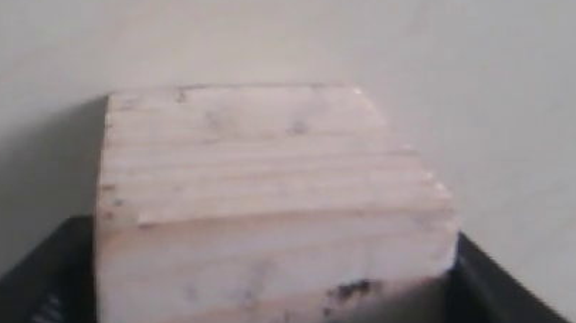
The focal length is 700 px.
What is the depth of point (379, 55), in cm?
14.0
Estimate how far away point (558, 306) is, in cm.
17.1
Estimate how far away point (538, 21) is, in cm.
14.4
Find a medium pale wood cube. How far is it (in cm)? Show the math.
Position in the image: (270, 245)
Endpoints: (95, 269), (450, 269)
Apparent span = 450 - 95 = 355 px
Real span: about 4.8 cm
Distance from the camera = focal length * real span / apparent span = 700 * 4.8 / 355 = 9.5 cm
